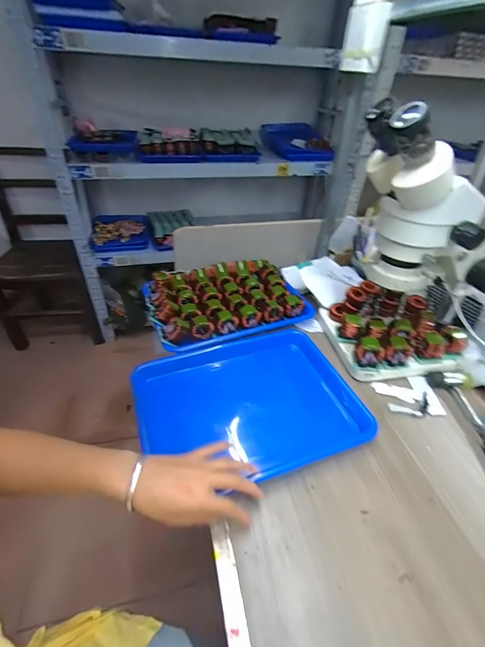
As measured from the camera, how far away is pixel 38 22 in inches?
40.19

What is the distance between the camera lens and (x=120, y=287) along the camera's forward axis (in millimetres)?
1780

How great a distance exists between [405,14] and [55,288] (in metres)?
1.600

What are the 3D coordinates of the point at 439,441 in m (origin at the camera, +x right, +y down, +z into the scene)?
(0.301, 0.180, 0.477)

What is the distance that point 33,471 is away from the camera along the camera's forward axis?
0.337 meters

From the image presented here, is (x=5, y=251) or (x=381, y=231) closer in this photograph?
(x=381, y=231)

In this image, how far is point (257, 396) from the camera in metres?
0.588

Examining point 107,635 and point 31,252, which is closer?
point 107,635

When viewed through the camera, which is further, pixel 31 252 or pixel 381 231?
pixel 31 252

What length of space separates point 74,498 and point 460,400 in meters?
1.236

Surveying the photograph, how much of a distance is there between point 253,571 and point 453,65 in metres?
1.810

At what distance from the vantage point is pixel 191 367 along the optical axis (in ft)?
1.860

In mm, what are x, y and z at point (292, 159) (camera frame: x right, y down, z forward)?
(217, -707, 1351)

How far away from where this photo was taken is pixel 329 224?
0.842m

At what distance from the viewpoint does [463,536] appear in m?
0.387

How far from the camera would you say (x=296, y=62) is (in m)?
1.176

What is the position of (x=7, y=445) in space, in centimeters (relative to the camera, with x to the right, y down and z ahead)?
(-25.9, 13.4, 34.4)

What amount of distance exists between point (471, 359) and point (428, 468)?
0.805 feet

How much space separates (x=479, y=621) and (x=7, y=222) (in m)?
2.223

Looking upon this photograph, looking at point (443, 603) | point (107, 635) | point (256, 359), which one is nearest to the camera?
point (443, 603)

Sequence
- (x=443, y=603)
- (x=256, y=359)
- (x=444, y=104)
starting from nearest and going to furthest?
1. (x=443, y=603)
2. (x=256, y=359)
3. (x=444, y=104)

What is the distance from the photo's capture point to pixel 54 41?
102.2cm

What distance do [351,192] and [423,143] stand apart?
123.1 cm
